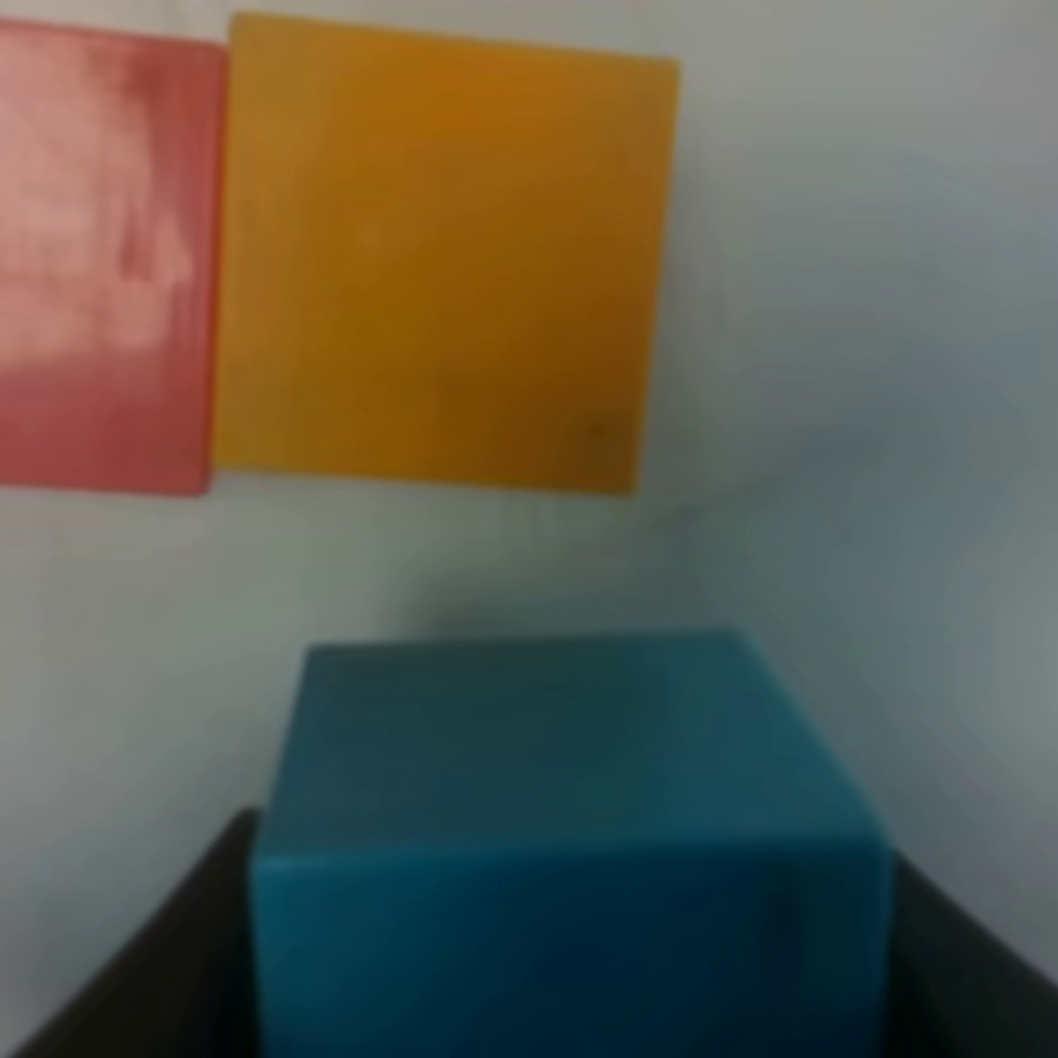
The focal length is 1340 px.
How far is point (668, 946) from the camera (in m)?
0.091
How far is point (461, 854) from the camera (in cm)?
8.9
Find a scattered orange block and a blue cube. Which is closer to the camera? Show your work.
Scattered orange block: at (448, 203), depth ≈ 12.1 cm
Blue cube: at (556, 847), depth ≈ 9.0 cm
Depths: 9.0 < 12.1
Answer: blue cube
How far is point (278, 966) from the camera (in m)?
0.089
